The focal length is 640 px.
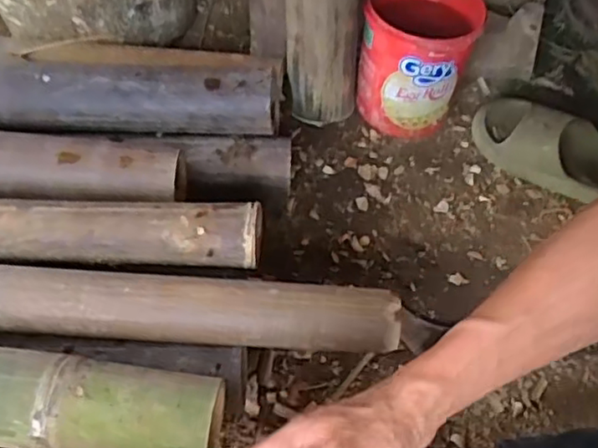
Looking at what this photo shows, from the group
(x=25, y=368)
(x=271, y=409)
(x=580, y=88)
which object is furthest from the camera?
(x=580, y=88)

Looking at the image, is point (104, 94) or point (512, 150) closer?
point (104, 94)

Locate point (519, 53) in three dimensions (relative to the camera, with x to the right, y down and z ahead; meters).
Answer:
(0.302, -0.233, 0.854)

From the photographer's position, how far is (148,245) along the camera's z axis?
1.932 feet

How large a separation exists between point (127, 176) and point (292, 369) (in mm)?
254

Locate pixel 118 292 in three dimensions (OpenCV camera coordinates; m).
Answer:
(-0.154, 0.058, 0.555)

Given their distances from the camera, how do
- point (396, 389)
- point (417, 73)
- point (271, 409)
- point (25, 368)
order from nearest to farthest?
point (396, 389) < point (25, 368) < point (271, 409) < point (417, 73)

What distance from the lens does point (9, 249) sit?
1.940 ft

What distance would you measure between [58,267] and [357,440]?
352 millimetres

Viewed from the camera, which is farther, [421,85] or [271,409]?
[421,85]

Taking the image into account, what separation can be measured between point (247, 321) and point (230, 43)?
0.505 metres

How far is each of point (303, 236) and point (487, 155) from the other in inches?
10.31

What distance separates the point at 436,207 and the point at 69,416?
47.0 cm

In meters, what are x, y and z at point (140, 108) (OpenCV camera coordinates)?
(-0.166, -0.122, 0.685)

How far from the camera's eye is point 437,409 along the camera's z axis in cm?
39.0

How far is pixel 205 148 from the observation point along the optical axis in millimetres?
717

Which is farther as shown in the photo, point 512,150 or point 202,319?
point 512,150

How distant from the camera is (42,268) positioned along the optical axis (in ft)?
1.878

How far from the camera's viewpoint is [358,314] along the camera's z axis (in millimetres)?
552

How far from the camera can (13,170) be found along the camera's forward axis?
2.123 ft

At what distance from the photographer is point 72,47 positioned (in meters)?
0.817

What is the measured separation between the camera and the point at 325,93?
79.1 cm

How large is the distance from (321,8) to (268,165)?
18.5 centimetres
